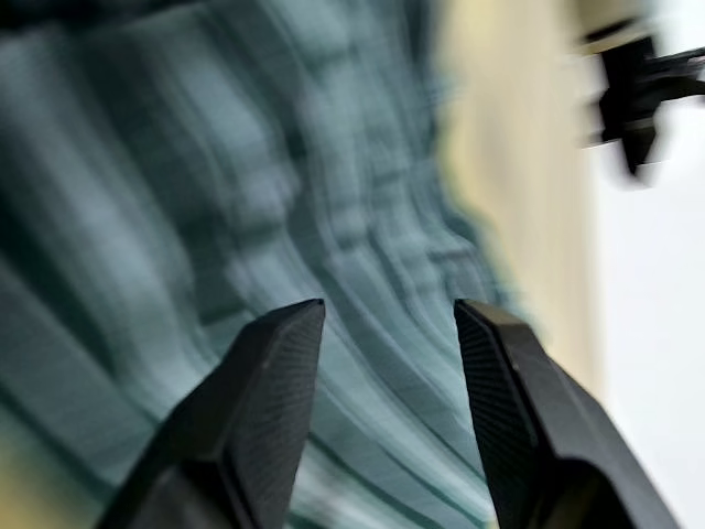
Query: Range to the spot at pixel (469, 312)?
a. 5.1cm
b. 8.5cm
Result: b. 8.5cm
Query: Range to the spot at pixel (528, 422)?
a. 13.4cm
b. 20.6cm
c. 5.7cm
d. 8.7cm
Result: c. 5.7cm
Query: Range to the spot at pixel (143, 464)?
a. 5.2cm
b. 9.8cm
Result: a. 5.2cm
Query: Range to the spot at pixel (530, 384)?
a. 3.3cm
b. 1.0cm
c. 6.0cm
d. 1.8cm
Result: c. 6.0cm
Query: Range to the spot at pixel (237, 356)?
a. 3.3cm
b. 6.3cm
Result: b. 6.3cm
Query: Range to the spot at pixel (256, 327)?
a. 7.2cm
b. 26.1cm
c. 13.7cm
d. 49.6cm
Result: a. 7.2cm
